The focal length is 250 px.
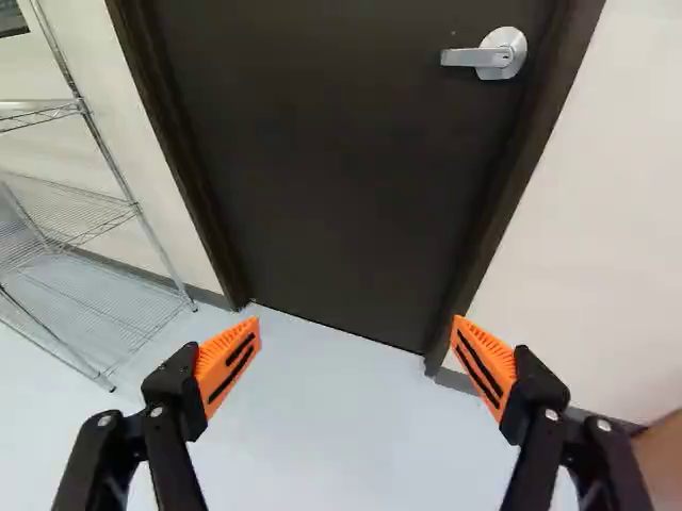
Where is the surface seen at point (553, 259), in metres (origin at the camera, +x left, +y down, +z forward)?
(-0.490, -0.017, 0.609)

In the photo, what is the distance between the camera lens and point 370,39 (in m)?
0.505

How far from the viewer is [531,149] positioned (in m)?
0.451

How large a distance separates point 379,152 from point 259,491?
39.96 inches

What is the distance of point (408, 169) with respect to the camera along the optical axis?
2.077 ft

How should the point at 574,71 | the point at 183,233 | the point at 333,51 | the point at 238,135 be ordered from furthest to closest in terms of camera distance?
the point at 183,233, the point at 238,135, the point at 333,51, the point at 574,71

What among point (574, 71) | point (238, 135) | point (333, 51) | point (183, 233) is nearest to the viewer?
point (574, 71)

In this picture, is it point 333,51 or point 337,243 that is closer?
point 333,51

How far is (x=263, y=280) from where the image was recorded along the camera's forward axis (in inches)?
46.50

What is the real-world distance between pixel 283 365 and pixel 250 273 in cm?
44.1

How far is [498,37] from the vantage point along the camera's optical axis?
428mm

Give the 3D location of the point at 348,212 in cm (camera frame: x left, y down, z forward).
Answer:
(0.5, -16.5, 77.6)

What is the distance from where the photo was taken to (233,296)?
1.235 m

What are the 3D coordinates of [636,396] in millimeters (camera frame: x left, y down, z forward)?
(-871, 397, 740)

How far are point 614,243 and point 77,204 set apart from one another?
1790 mm

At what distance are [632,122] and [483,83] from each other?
0.837 feet

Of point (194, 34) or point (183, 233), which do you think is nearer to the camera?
point (194, 34)

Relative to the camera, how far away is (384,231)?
0.772 meters

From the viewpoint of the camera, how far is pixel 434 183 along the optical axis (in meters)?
0.632

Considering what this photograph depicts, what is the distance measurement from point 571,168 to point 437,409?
85.2 centimetres

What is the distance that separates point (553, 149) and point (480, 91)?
0.179 m

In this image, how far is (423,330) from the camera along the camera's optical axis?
994mm
